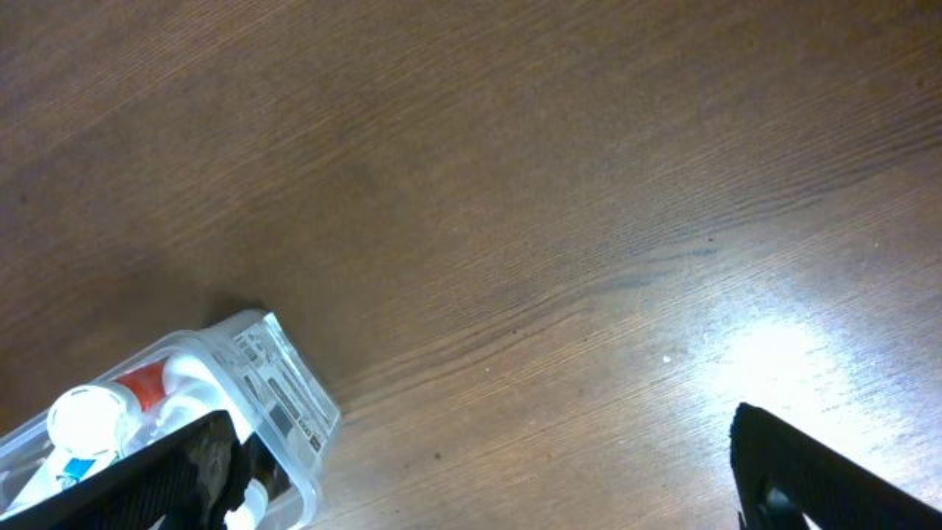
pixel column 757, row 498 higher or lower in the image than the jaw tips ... lower
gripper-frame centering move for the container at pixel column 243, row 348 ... left by 13.5 cm, down by 9.3 cm
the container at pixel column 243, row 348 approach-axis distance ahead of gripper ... 16.5 cm
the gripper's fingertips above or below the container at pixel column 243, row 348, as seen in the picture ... below
